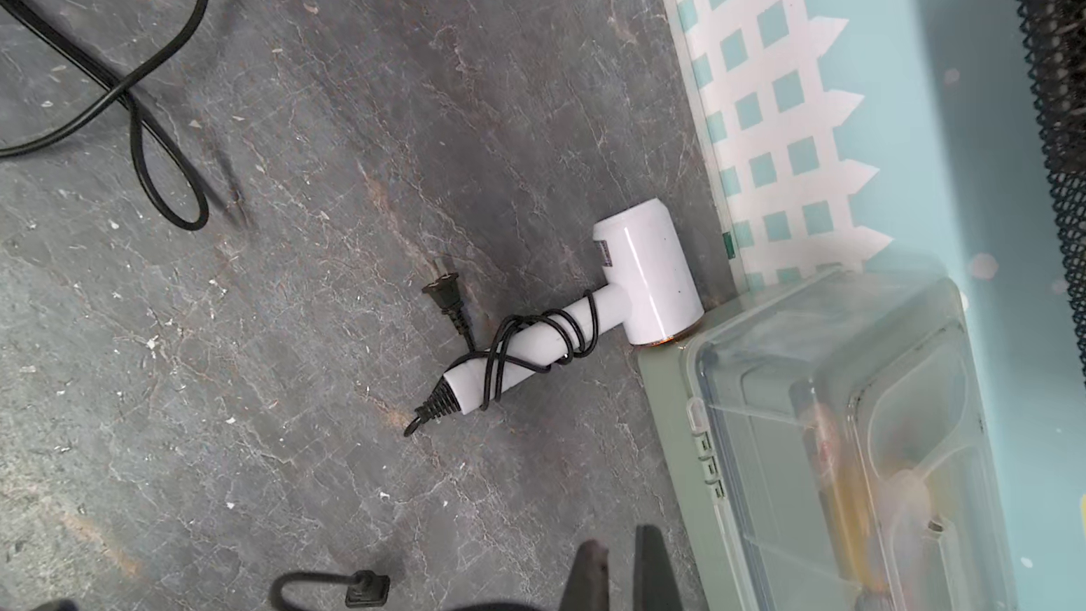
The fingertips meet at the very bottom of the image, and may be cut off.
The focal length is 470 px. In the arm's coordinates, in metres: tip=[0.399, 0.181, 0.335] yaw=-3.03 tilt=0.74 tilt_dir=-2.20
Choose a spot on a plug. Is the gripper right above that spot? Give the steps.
Plug: at (369, 590)
Spot straight below the gripper: (395, 399)
Error right in the image ≈ -0.014 m
Error up in the image ≈ -0.132 m
Image right, in the arm's axes = (cos(yaw), sin(yaw)) = (cos(-3.03), sin(-3.03)) = (-0.994, -0.111)
Image up, in the arm's axes = (-sin(yaw), cos(yaw)) = (0.111, -0.994)
Move = error right * image right + error up * image up = -0.014 * (-0.994, -0.111) + (-0.132) * (0.111, -0.994) = (-0.001, 0.133) m
Goal = tip + move = (0.399, 0.181) + (-0.001, 0.133) = (0.398, 0.314) m
Distance to move = sqrt((-0.001)^2 + 0.133^2) = 0.133 m
Lined up (within 0.02 m)? 0.133 >= 0.02, so no
